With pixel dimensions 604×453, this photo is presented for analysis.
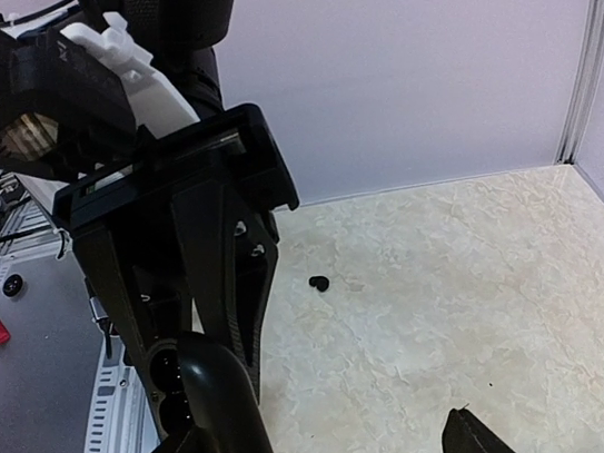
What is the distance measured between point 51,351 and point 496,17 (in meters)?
0.855

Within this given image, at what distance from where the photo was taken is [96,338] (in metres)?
0.495

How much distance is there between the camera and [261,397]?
1.322ft

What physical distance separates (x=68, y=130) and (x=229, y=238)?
6.1cm

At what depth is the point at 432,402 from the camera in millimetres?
364

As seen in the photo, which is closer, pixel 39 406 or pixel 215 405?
pixel 215 405

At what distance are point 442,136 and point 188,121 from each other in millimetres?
552

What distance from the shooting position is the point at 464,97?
554 mm

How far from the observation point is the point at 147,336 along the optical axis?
0.405 feet

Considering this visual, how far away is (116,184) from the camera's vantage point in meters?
0.135

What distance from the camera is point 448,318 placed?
1.418ft

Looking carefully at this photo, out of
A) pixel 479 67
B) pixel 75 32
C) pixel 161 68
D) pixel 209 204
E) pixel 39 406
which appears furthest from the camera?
pixel 479 67

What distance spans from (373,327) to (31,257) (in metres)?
0.699

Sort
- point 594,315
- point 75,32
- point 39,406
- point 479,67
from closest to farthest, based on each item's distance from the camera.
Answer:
1. point 75,32
2. point 594,315
3. point 39,406
4. point 479,67

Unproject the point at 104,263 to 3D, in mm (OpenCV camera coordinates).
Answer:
(-72, 13, 125)

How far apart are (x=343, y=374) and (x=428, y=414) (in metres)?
0.108

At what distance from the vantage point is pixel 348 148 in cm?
60.9

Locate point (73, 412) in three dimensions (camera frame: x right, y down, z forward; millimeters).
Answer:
(-316, 248, 412)

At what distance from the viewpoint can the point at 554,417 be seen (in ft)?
1.028

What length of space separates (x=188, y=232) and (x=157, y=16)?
0.104m

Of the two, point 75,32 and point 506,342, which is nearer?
point 75,32

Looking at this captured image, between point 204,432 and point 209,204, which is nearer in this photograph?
point 204,432

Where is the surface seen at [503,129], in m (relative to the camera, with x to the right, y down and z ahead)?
(0.357, -0.176, 0.598)
